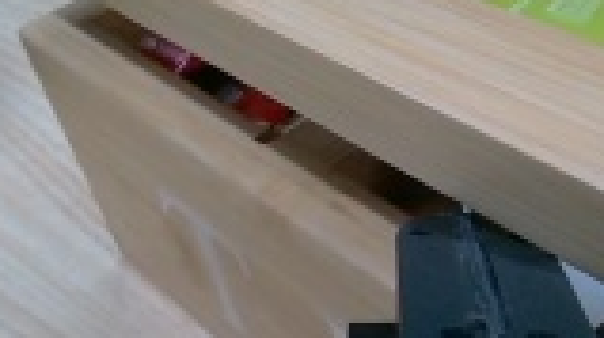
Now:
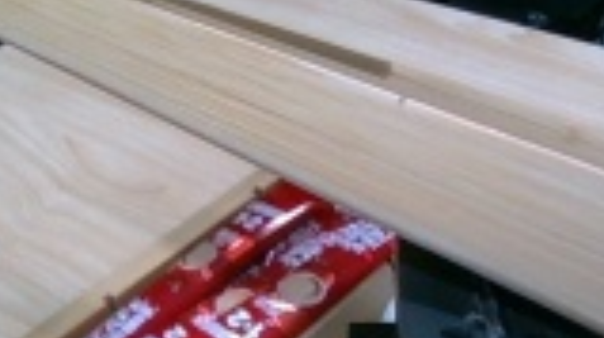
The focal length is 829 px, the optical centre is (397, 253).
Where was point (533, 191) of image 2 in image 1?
moved
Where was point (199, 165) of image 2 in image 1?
out of view
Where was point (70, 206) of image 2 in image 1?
out of view
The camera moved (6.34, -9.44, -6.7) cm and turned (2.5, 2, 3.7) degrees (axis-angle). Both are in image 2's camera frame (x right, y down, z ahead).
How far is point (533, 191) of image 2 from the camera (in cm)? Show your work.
Match in image 1: it moved, so can't triangulate
Estimated depth ~ 7.5 cm
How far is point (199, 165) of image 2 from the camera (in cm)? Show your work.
Match in image 1: out of view, so can't triangulate
Estimated depth ~ 46.1 cm
